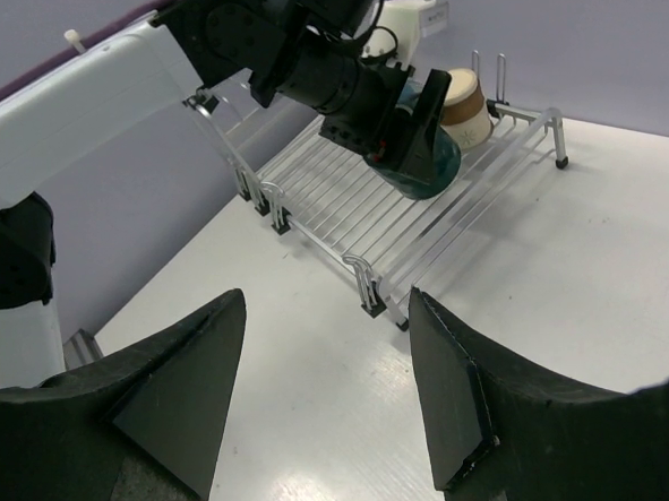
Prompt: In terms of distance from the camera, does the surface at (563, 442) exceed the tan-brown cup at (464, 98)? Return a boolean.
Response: False

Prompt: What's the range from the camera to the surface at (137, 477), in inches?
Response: 2.9 in

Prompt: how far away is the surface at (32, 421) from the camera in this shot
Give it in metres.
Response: 0.050 m

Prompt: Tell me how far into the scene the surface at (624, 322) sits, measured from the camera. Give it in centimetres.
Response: 42.6 cm

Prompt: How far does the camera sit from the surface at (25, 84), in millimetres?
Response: 298 mm

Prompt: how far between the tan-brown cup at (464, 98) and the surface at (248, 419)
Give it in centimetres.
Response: 47.0 cm

